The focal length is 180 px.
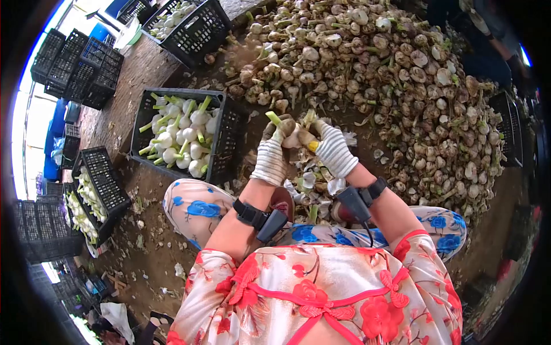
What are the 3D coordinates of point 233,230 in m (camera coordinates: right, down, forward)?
(-0.082, 0.119, 0.303)

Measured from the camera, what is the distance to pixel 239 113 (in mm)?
591

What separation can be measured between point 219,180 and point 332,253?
1.534ft

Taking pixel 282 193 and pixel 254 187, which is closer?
pixel 254 187

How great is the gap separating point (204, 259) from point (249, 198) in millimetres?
142

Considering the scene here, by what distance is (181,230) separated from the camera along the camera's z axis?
324mm

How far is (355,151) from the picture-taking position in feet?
2.058

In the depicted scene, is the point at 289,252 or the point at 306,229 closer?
the point at 289,252

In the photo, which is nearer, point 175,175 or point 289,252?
point 289,252

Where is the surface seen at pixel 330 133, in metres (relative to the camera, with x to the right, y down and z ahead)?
(0.099, -0.061, 0.320)

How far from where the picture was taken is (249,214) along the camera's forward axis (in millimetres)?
309

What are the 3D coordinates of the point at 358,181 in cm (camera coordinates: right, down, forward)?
(14.7, 2.8, 29.9)

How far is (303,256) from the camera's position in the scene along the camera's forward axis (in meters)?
0.223

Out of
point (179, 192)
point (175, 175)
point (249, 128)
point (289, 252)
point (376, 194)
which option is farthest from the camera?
point (249, 128)

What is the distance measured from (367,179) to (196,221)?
13.57 inches

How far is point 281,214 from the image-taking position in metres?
0.326

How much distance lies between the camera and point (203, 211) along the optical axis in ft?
1.089

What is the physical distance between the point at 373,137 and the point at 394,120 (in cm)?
11.1

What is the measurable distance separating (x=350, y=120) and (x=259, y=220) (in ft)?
1.699

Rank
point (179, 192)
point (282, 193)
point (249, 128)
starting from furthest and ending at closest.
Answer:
point (249, 128)
point (282, 193)
point (179, 192)

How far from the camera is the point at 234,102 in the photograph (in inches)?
20.70

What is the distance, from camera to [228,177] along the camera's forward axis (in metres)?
0.672

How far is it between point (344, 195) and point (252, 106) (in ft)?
1.800
